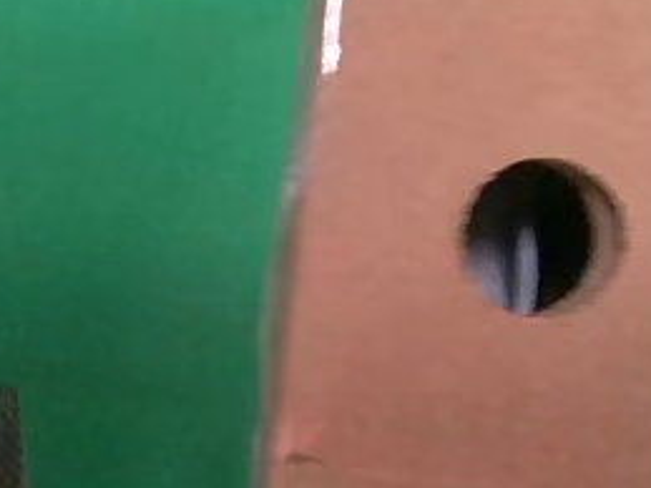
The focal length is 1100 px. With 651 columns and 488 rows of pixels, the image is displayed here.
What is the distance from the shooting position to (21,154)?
1.292 ft

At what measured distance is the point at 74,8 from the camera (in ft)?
1.294

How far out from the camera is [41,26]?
395 mm

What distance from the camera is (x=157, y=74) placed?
1.286 ft

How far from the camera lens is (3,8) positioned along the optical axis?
396 mm

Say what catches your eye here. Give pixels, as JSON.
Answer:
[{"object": "cardboard box", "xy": [506, 323]}]
